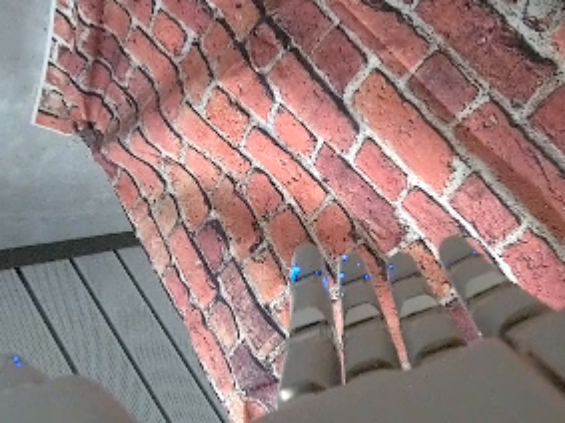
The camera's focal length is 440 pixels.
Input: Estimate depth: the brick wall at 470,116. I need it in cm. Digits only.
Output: 56.9
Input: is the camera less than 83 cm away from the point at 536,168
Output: Yes.
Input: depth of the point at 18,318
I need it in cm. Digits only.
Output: 148.1
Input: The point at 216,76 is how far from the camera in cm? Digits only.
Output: 84.0
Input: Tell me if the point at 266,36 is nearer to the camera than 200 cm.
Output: Yes.
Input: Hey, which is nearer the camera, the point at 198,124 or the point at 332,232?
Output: point at 332,232
